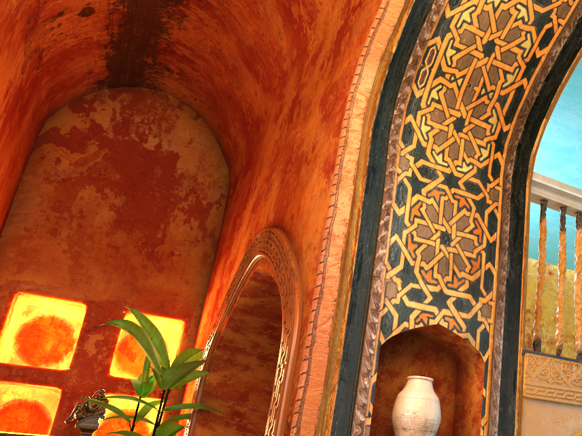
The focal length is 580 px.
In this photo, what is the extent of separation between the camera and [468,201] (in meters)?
3.16

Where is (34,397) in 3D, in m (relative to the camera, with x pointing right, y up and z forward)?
(-2.70, -1.98, 6.97)

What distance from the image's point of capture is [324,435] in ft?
8.32

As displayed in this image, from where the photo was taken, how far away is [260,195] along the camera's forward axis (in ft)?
17.6

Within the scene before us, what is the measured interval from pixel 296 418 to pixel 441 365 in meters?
0.97

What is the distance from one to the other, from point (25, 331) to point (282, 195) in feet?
13.5

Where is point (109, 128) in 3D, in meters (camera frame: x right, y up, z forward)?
(-2.02, 1.00, 7.31)

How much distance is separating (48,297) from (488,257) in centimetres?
500

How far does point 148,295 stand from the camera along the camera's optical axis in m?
6.85

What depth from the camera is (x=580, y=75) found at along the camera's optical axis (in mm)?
4465

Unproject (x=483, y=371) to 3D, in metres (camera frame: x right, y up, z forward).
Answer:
(1.01, -0.81, 2.87)

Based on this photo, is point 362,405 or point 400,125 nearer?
point 362,405

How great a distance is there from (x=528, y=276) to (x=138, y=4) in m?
6.37

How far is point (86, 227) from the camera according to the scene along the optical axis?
690 cm

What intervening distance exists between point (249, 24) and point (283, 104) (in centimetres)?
89

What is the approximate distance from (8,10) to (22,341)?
12.5ft

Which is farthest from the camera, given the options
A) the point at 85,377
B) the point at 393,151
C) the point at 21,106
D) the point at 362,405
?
the point at 85,377

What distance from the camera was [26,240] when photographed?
263 inches

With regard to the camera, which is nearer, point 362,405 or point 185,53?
point 362,405

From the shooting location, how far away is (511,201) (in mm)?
3260

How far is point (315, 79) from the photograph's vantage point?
4.45 metres

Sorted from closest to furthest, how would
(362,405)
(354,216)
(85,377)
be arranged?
(362,405)
(354,216)
(85,377)
